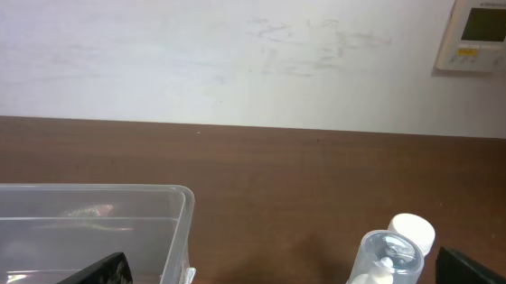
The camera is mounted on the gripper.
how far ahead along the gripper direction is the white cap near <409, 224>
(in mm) roughly 99 mm
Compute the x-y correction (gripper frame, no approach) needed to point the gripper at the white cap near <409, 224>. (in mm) right: 98 mm / down: 56 mm
